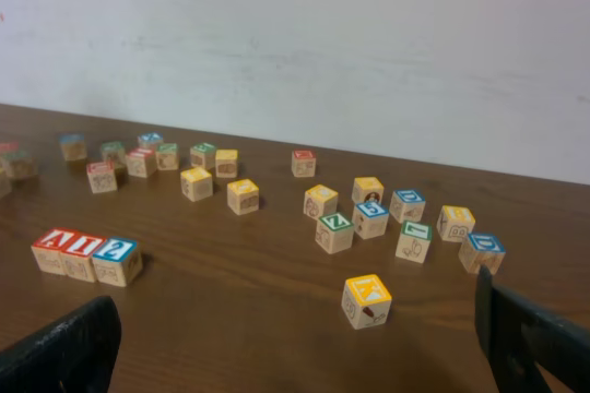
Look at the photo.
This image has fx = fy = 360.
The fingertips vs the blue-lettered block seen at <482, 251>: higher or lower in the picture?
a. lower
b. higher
a
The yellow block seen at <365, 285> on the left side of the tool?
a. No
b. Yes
a
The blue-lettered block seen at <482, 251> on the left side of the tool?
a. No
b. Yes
a
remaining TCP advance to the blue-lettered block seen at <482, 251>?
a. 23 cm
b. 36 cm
a
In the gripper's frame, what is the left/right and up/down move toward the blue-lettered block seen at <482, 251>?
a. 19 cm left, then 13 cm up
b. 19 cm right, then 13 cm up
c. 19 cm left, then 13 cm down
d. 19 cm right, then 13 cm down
d
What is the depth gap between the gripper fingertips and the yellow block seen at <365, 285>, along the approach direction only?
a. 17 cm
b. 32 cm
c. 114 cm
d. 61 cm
a
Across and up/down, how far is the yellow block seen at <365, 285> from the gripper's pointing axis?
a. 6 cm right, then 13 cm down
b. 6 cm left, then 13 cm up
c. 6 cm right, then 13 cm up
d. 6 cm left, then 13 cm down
a
